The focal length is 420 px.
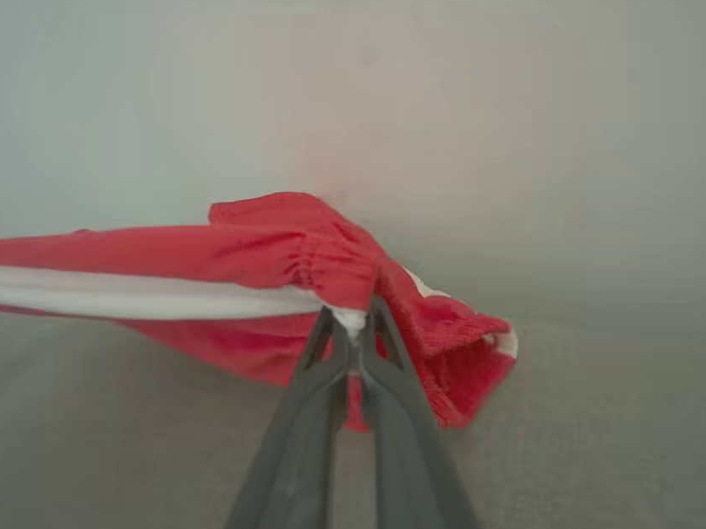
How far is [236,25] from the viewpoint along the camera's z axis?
1.031ft

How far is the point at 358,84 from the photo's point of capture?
304 millimetres

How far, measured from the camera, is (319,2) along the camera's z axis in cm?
27.6

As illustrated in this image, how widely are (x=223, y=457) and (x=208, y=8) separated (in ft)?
1.050

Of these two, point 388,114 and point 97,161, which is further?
point 97,161

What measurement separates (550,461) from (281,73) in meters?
0.321

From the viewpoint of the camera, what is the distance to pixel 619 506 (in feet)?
0.628

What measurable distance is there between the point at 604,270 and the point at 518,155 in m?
0.117

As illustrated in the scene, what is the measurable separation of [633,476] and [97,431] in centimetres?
32.9

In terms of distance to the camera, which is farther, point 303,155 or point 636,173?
point 303,155

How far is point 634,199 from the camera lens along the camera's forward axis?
270 mm

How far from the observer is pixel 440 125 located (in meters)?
0.296

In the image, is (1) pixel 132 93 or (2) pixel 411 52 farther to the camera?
(1) pixel 132 93

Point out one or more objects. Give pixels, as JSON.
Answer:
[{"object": "garment", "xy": [183, 272]}]

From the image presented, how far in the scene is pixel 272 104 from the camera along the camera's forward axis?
1.136 ft

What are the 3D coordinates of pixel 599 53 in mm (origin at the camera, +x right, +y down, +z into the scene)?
(141, -121, 228)

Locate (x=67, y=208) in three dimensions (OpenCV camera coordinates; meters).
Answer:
(-0.414, -0.082, 0.605)

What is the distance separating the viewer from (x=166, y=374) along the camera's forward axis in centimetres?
31.9
